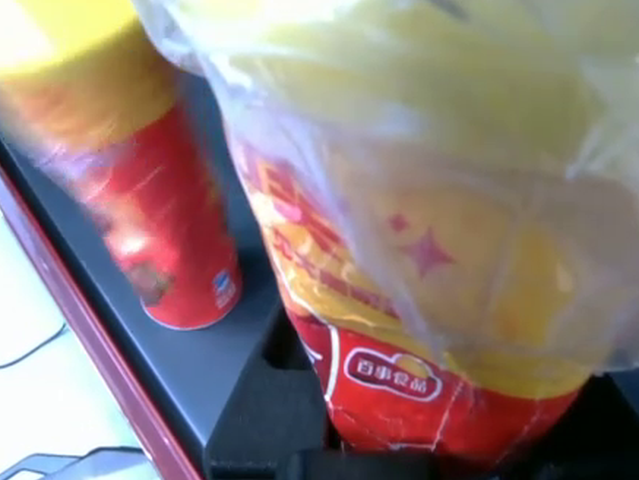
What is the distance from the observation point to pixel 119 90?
0.159 meters

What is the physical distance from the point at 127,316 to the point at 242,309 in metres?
0.083

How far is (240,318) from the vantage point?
346 millimetres

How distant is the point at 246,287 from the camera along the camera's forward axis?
352 millimetres

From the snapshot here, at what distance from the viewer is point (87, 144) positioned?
168 millimetres

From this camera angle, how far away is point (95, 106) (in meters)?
0.158

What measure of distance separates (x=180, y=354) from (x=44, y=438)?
1278mm

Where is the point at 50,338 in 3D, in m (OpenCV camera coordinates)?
(-0.783, 0.290, 1.470)

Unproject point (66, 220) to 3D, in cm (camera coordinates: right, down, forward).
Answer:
(-19.7, -1.6, 39.4)

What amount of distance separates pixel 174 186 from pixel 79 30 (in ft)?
0.219

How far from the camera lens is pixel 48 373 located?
1431 millimetres

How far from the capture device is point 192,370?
1.084ft

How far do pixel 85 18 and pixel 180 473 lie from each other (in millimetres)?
260

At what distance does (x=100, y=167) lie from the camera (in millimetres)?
172

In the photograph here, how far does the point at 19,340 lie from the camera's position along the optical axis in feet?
4.864

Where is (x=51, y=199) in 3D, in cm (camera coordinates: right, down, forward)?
(-21.3, -3.2, 40.2)
